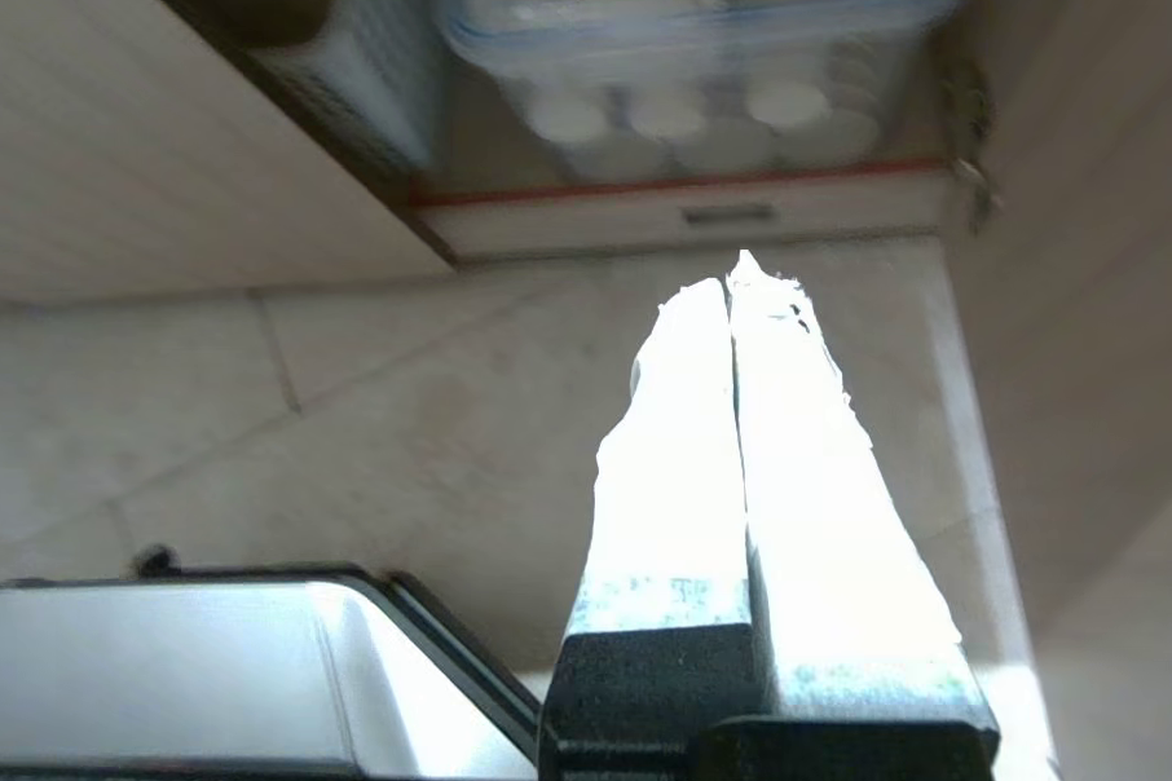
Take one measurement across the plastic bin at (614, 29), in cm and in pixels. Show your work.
True span ≈ 27.6 cm
Edges: (441, 29), (926, 29)
Span in pixels = 926 − 441 = 485 px
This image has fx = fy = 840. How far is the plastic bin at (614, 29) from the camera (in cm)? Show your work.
Depth = focal length × true span / span in pixels = 840 × 27.6 / 485 = 47.8 cm
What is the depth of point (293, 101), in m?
0.461
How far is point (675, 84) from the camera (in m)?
0.554
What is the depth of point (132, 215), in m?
0.575
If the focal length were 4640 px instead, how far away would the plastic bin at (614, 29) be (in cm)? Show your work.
Depth = focal length × true span / span in pixels = 4640 × 27.6 / 485 = 264.0 cm
